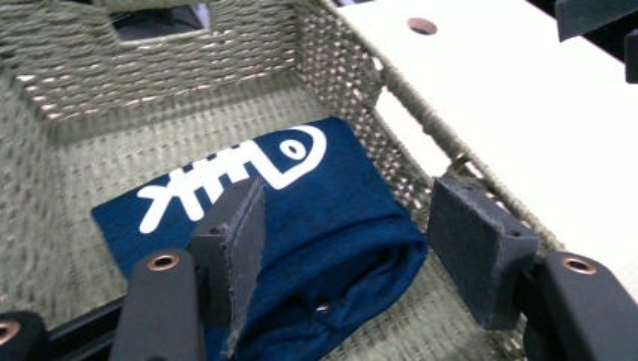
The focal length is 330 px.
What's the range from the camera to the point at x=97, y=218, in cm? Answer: 21.5 cm
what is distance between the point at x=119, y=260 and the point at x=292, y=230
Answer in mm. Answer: 107 mm
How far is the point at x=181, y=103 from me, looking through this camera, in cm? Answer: 34.2 cm
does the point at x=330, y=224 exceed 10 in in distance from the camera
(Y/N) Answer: N
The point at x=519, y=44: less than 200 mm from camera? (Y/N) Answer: N
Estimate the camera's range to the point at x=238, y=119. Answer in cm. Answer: 33.8 cm
